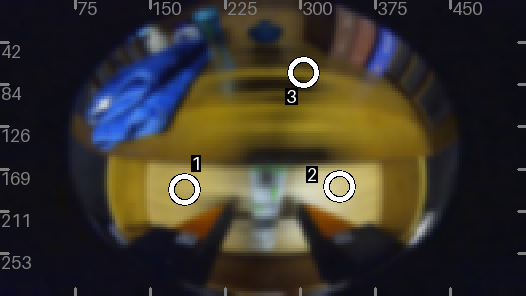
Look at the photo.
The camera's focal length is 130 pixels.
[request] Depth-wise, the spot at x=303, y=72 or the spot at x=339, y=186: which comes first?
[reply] the spot at x=303, y=72
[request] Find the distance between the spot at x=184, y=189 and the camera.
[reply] approximately 199 mm
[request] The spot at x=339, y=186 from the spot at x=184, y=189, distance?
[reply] approximately 263 mm
